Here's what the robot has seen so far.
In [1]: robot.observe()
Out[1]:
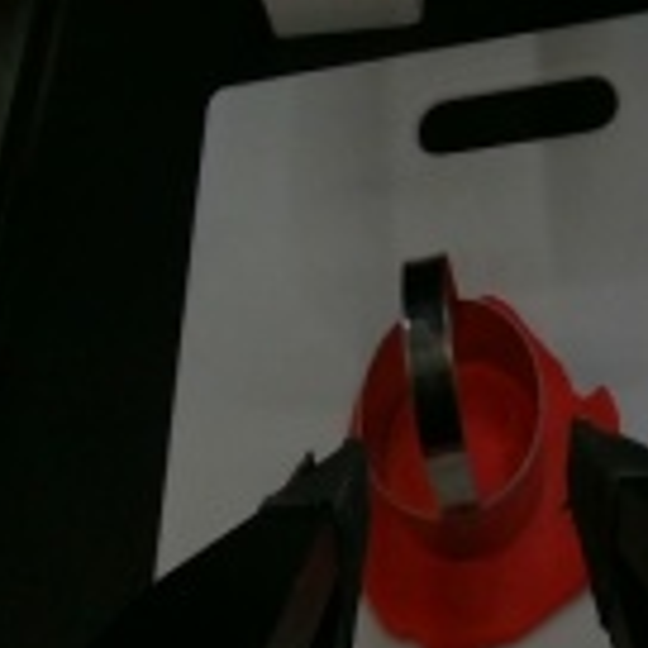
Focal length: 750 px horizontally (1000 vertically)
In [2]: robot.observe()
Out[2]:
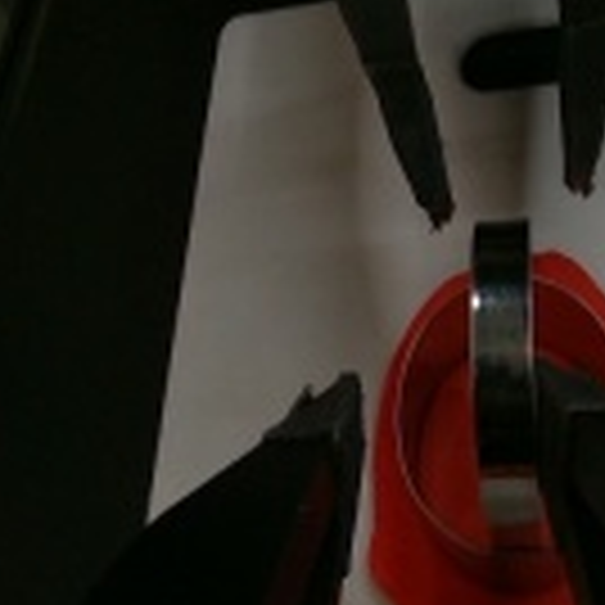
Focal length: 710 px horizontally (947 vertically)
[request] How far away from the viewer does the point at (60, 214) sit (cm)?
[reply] 30.0 centimetres
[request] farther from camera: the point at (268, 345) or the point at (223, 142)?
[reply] the point at (223, 142)
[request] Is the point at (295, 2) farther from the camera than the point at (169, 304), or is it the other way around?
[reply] the point at (295, 2)
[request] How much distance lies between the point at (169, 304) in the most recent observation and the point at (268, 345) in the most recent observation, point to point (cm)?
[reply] 4.3 centimetres
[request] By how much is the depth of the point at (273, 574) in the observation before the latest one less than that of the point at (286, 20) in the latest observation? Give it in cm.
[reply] 20.9 centimetres
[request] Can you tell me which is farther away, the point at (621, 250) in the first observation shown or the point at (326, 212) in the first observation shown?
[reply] the point at (326, 212) in the first observation shown
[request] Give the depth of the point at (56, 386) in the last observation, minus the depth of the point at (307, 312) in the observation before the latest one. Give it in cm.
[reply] -7.1 centimetres
